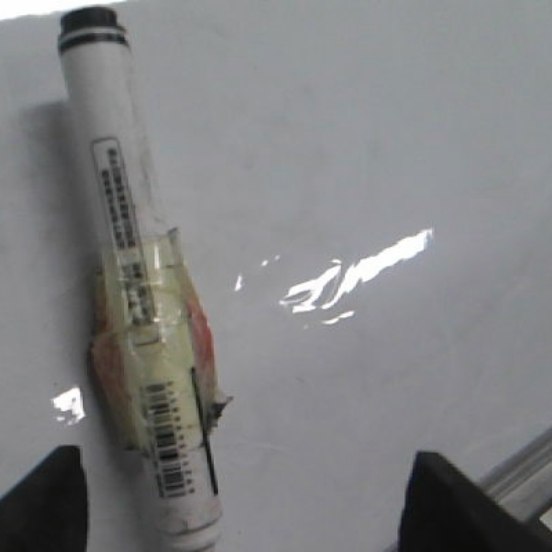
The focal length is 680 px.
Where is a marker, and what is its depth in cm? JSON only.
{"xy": [152, 348], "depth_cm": 15.6}
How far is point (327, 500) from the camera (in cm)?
19.5
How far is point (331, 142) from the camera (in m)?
0.21
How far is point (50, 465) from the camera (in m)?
0.10
